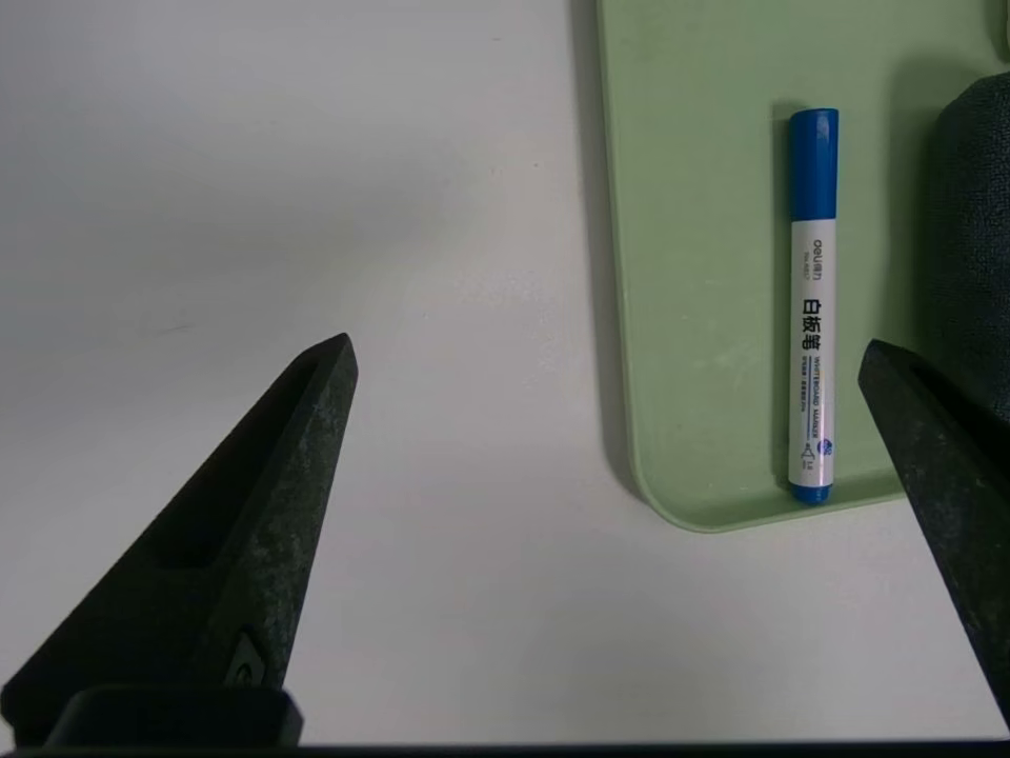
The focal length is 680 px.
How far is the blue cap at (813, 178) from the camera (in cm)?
23.3
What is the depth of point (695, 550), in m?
0.269
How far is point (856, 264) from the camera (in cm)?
26.2
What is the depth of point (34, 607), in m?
0.221
